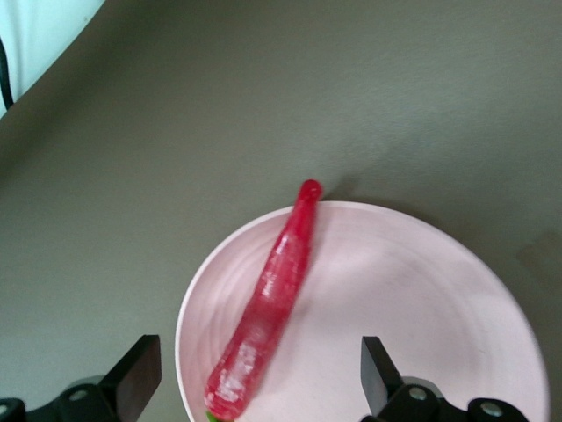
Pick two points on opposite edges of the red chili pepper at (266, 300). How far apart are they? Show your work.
Physical size ≈ 2.5 cm
Opposite edges: (252, 293), (291, 312)
Apparent size = √((291 − 252)² + (312 − 293)²) = 43 px
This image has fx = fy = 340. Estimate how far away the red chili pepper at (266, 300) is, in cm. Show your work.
Depth = focal length × physical size / apparent size = 340 × 2.5 / 43 = 19.8 cm
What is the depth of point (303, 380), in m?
0.210
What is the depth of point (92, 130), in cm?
24.7
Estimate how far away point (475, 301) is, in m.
0.173
